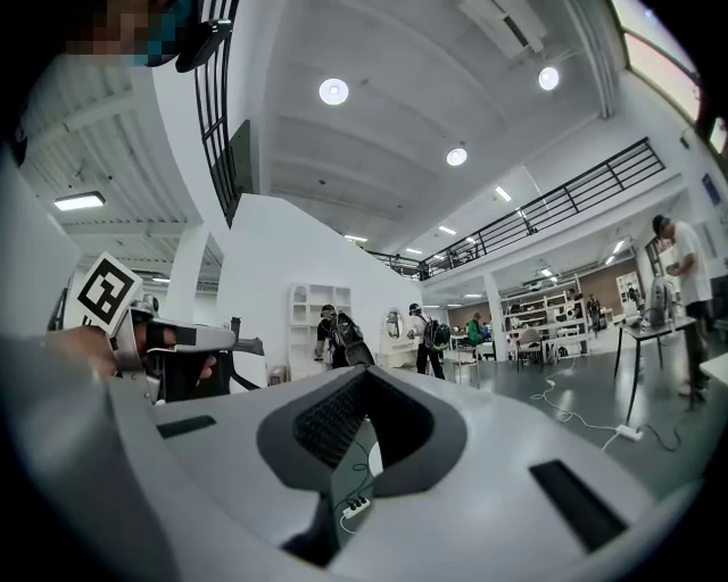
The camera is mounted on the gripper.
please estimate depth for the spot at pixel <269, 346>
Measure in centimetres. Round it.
222 centimetres.
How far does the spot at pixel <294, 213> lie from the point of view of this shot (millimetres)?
3081 millimetres.
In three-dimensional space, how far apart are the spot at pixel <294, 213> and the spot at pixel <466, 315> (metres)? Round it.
9.26 metres.
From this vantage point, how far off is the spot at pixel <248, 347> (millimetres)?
1272 millimetres.
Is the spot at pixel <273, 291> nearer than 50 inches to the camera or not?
No.
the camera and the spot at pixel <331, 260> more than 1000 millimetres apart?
Yes.
